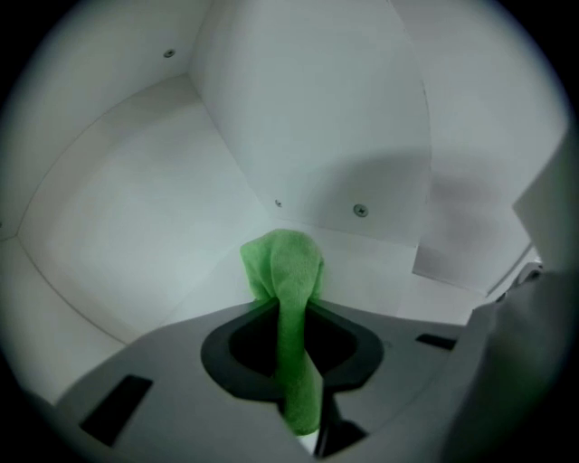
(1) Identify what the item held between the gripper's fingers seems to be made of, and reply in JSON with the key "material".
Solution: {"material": "soft fabric"}
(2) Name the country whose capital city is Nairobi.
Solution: Kenya
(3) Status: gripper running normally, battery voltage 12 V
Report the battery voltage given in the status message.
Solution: 12 V
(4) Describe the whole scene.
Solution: A gripper with dark fingertips holds a piece of soft, bright material in front of pale, smooth panels. The panels meet at angled seams and have a few screws in them. The corners of the view are dark, as if seen through a round lens.
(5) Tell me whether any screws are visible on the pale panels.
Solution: Yes, there are screws visible on the pale panels.
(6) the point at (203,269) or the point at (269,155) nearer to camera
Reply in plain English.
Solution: The point at (269,155) is the nearer one.
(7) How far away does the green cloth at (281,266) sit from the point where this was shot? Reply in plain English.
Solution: Maybe 11.0 centimetres.
